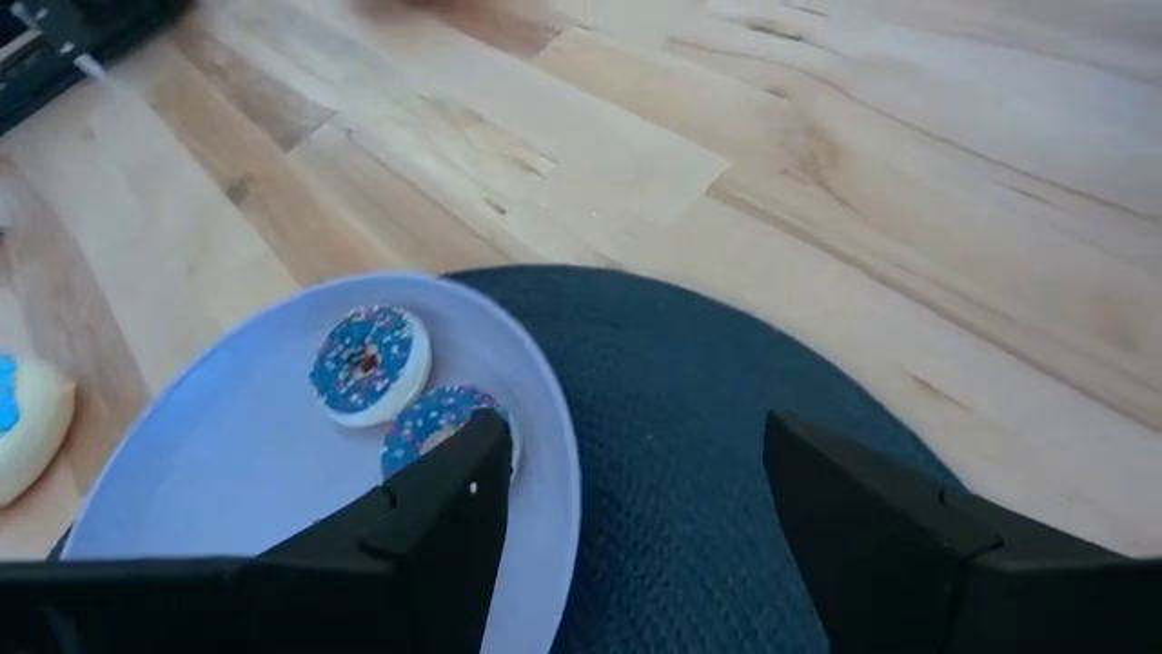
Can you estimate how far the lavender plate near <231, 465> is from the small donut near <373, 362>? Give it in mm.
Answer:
77 mm
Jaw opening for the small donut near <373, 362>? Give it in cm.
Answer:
5 cm
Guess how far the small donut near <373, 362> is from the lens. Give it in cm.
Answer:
22 cm
